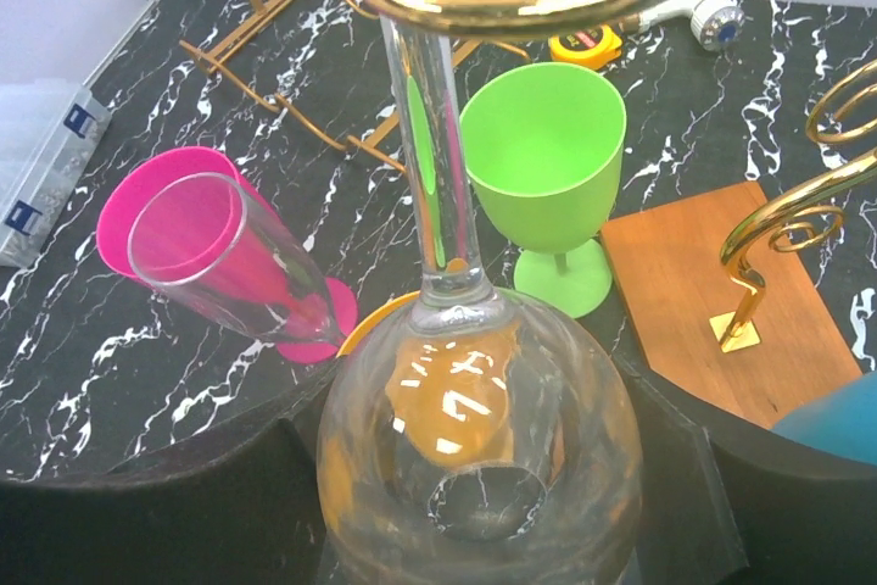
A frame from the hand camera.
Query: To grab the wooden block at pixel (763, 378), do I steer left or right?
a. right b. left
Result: a.
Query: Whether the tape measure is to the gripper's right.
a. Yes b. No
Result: a.
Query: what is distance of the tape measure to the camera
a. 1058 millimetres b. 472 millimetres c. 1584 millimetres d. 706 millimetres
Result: b.
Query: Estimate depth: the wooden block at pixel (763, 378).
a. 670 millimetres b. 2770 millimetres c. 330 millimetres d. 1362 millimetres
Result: c.
